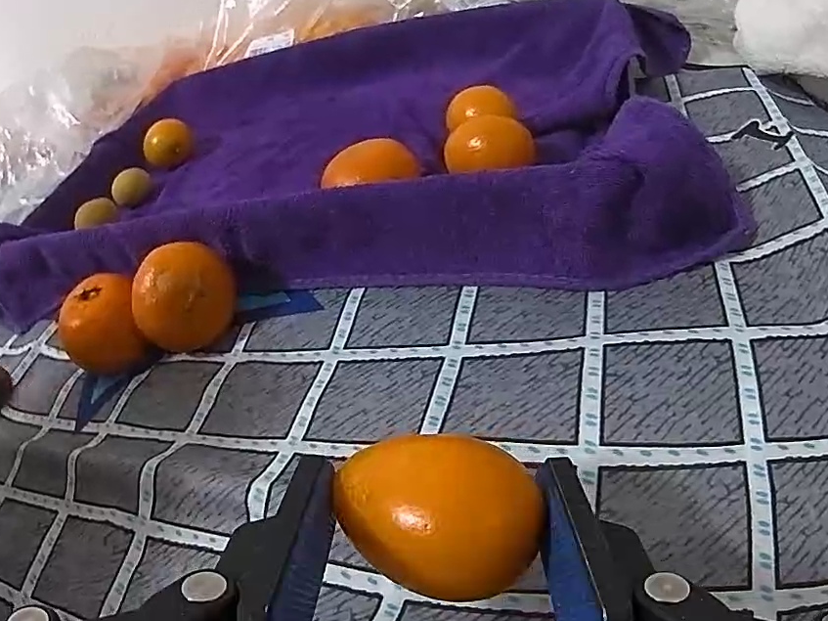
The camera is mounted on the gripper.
[request] Answer down or up: on screen, which way is the purple cloth located at x=627, y=199 from the oval orange fruit located at x=442, y=511?
[reply] up
[request] From the camera's point of view, does the oval orange fruit located at x=442, y=511 need to move closer or farther to get to the purple cloth located at x=627, y=199?
[reply] farther
[request] At a 60mm opening, is the oval orange fruit located at x=442, y=511 too wide for the gripper fingers? True or false?
[reply] False
[request] To place the oval orange fruit located at x=442, y=511 at the purple cloth located at x=627, y=199, which direction across the image would it travel, left or right?
[reply] right
